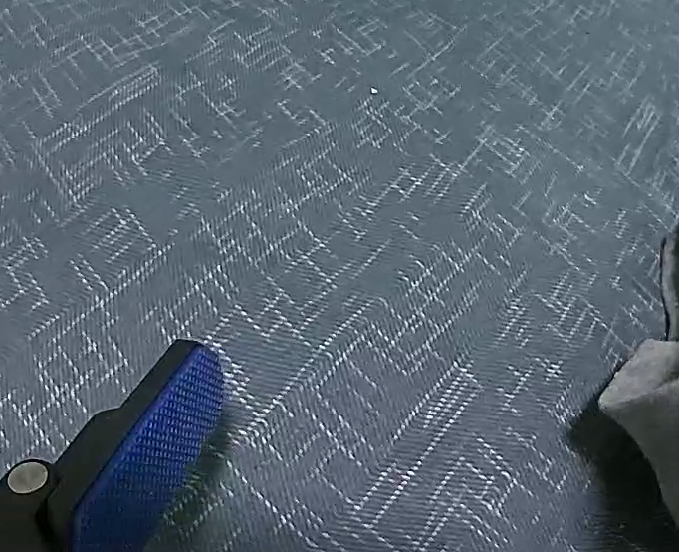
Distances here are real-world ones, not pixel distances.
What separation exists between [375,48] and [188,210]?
0.325ft

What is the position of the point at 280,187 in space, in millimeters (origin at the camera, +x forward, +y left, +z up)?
(184, 18, 26)

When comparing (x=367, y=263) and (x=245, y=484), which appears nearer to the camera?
(x=245, y=484)

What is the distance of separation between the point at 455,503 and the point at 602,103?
169 mm

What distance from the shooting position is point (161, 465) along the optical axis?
97 mm

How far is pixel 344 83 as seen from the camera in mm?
209

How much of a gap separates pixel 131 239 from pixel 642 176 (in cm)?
17.8

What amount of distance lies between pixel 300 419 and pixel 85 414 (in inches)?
2.13

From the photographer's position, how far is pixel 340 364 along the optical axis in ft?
0.524

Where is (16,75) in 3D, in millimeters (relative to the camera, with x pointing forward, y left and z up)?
(186, 117, 62)

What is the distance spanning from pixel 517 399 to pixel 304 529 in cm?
6.7

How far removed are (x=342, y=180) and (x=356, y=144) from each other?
16mm

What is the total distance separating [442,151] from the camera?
0.199 m

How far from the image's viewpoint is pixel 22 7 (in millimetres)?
201

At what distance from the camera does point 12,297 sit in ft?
0.494

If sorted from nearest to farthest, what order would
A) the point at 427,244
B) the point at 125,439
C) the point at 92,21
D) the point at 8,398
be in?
the point at 125,439 < the point at 8,398 < the point at 427,244 < the point at 92,21

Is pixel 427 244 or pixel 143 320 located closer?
pixel 143 320

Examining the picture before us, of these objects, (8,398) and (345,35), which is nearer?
(8,398)

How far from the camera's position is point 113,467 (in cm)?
8.2

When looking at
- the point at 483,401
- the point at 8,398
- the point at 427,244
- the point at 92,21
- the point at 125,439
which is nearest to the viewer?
the point at 125,439

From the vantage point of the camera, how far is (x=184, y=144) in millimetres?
185

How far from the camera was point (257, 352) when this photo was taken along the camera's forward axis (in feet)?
0.516

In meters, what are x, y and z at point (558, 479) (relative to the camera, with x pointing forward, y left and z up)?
(0.151, -0.055, -0.056)
